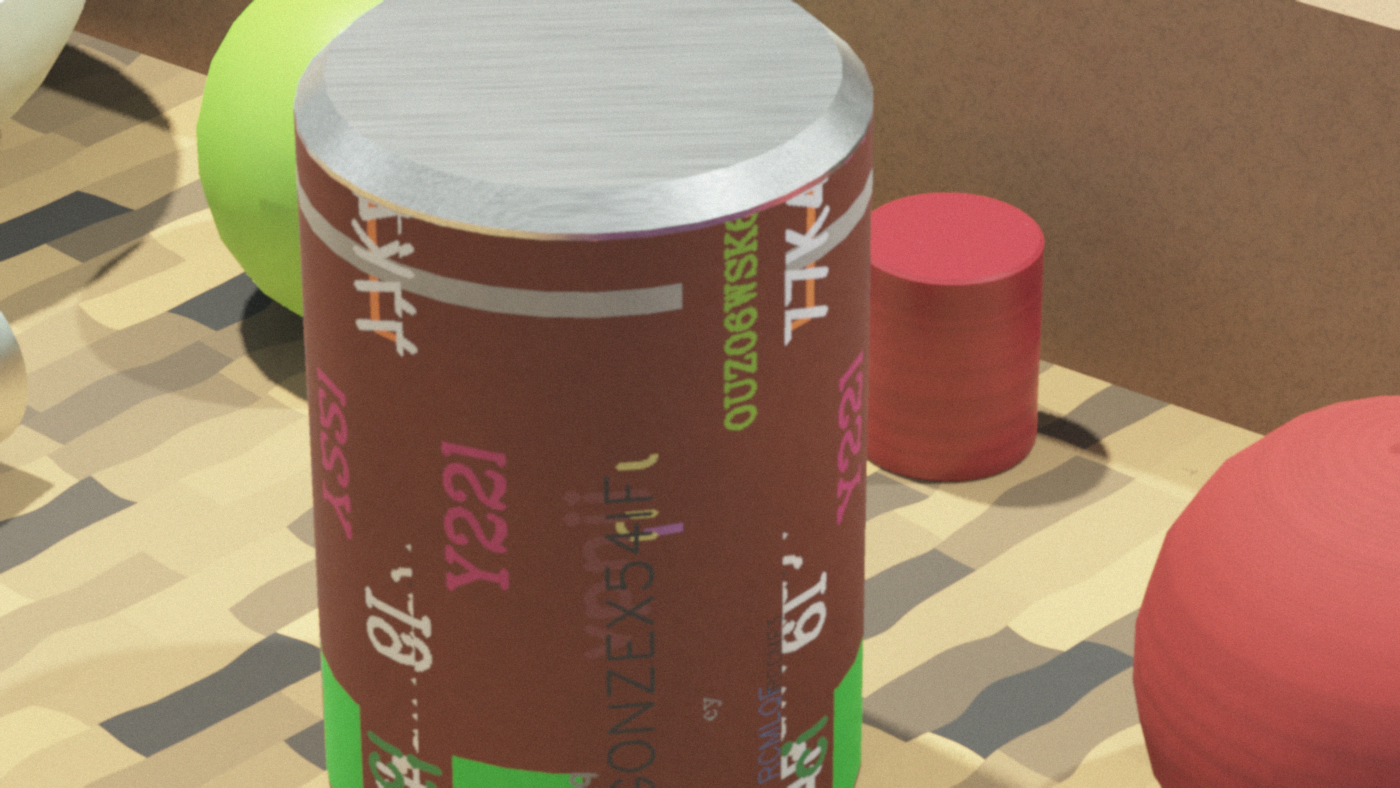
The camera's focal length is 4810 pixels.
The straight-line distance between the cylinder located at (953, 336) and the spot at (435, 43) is 131 millimeters.
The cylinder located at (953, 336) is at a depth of 722 millimeters.
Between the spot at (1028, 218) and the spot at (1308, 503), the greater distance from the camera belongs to the spot at (1028, 218).
